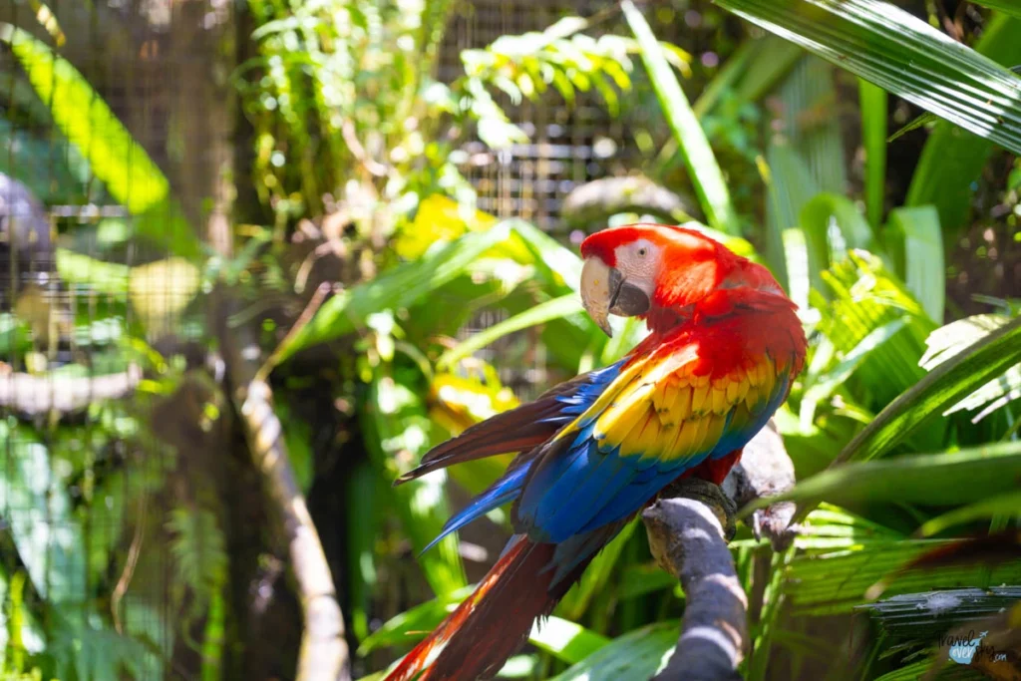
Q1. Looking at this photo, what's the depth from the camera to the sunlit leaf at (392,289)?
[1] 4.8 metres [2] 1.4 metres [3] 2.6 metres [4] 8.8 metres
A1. [2] 1.4 metres

